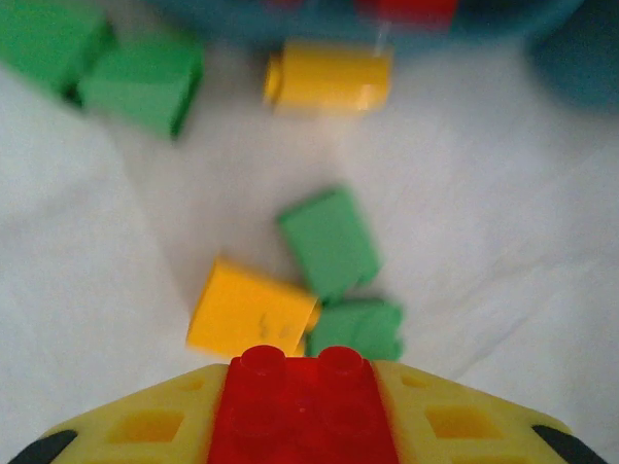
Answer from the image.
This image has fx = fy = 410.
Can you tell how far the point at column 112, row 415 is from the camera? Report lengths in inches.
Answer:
about 2.6 inches
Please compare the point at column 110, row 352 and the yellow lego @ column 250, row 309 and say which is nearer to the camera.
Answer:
the yellow lego @ column 250, row 309
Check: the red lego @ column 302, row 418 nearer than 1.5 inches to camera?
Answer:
no
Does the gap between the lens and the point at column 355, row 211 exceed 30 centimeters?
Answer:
no
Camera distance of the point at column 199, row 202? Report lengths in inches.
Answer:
about 6.5 inches
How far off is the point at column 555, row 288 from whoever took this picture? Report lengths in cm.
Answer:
about 20.8 centimeters
